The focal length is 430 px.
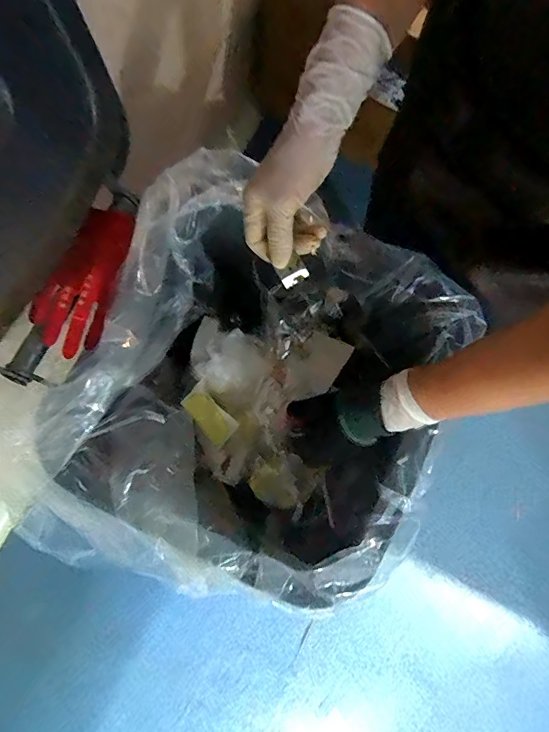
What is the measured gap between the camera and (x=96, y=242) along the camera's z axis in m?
0.501

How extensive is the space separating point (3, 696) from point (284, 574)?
86.3cm

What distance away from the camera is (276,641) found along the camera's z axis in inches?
35.63

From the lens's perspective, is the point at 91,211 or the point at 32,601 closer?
the point at 91,211

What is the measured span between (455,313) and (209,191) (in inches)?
13.11

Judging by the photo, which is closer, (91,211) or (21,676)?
(91,211)

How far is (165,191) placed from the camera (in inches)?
20.33

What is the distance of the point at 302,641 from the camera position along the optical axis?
90.8 centimetres

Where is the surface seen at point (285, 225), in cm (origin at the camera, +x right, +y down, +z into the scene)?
(1.0, -12.1, 36.8)

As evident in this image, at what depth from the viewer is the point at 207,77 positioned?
0.836 metres

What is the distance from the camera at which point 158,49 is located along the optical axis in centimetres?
66.4

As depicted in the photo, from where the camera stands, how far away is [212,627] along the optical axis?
0.906 m

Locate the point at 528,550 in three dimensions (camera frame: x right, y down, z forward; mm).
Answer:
(600, 434, 1008)

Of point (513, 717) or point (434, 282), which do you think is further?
point (513, 717)

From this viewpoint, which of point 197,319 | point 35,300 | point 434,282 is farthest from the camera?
point 197,319

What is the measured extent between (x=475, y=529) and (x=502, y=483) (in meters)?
0.134

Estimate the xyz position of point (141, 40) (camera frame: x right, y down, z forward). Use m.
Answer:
(-0.193, -0.473, 0.621)

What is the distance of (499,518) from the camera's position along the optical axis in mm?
1032

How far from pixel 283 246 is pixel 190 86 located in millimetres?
599

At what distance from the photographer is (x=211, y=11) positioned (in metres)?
0.763

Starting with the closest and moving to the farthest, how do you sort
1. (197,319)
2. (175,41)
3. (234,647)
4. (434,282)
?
(434,282) → (197,319) → (175,41) → (234,647)

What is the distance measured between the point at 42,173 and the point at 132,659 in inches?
36.93

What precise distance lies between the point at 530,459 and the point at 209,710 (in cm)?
92.6
